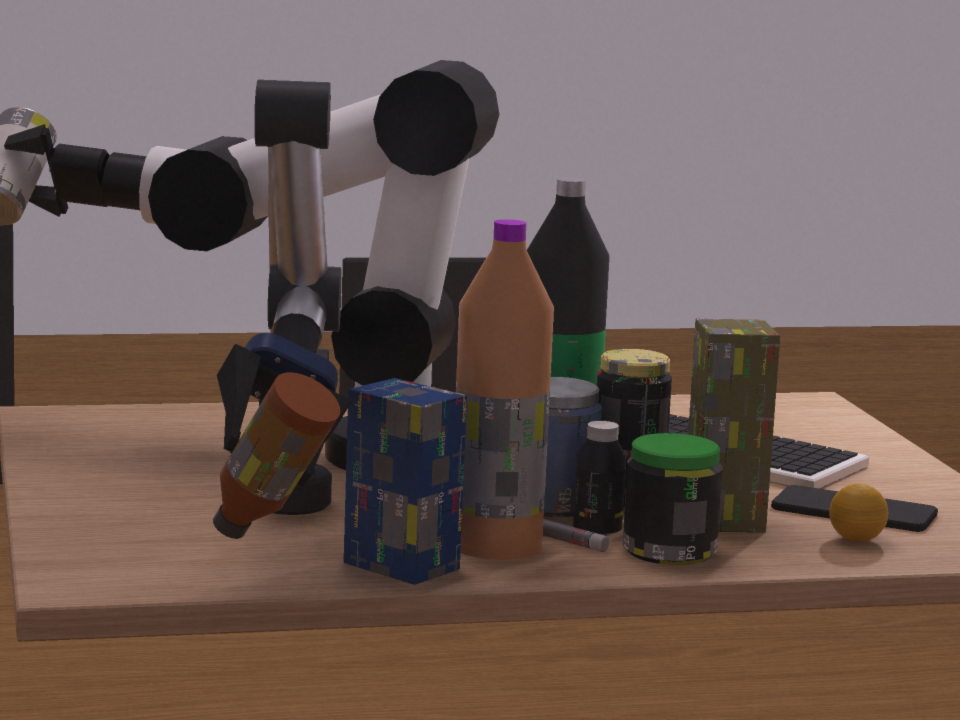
Measured point to point, the box at pixel <404, 480> and the bottle at pixel <274, 451> are 0.21 m apart.
From the lens, the ball at pixel <858, 512> is about 2.16 m away.
Relative to the camera, the jar at pixel <672, 499> sits at a depth of 2.08 m.
